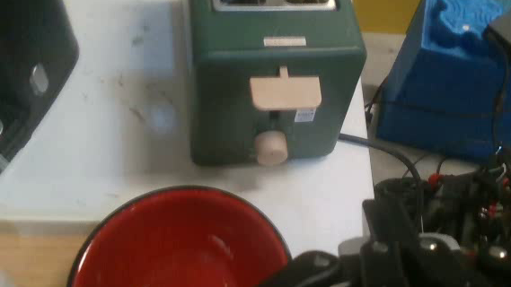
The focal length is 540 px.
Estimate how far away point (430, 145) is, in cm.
120.8
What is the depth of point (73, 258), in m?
0.439
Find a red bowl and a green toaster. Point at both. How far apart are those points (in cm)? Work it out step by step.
Red bowl: at (178, 252), depth ~ 43.6 cm
Green toaster: at (276, 60), depth ~ 38.2 cm
Offset in the image plane ~ 16.7 cm
Depth offset = 43.6 - 38.2 = 5.4 cm
Total distance = sqrt(offset in the image plane**2 + depth offset**2) = sqrt(16.7**2 + 5.4**2) = 17.6 cm
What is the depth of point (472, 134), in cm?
114.5
